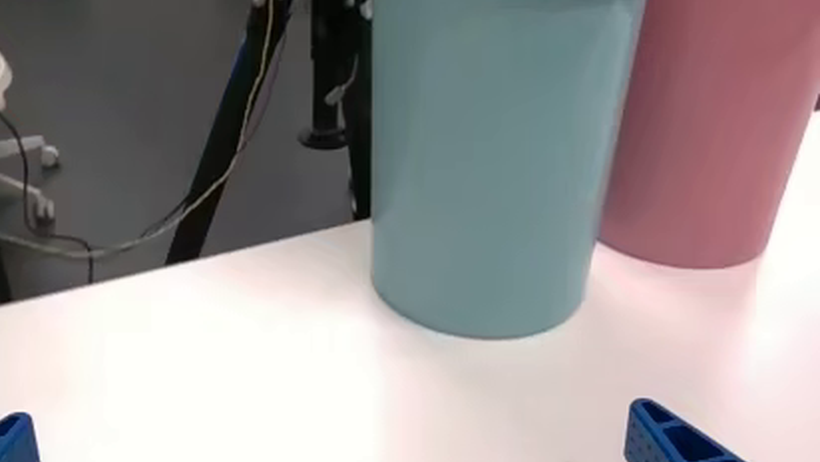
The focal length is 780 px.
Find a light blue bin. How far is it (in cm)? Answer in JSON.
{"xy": [500, 96], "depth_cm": 41.2}
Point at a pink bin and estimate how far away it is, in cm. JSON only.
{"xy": [725, 78], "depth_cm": 49.4}
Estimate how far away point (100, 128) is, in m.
2.864
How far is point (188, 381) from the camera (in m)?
0.458
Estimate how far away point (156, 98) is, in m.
3.125
